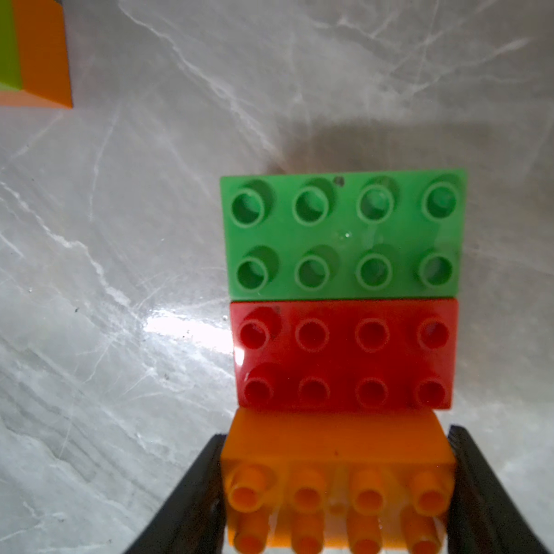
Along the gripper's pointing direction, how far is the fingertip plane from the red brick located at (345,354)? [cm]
0.6 cm.
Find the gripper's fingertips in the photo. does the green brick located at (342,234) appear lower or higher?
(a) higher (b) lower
a
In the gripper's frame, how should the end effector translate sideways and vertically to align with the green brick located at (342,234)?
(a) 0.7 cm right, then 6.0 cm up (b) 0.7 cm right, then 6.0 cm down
a
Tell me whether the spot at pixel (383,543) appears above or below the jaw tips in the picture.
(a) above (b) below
b
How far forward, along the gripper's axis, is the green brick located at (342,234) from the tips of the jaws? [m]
0.015 m.
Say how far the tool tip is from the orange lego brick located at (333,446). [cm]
1.4 cm.
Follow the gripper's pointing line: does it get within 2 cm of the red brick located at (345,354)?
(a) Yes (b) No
b
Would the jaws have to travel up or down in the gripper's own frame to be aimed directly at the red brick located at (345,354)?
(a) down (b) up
b
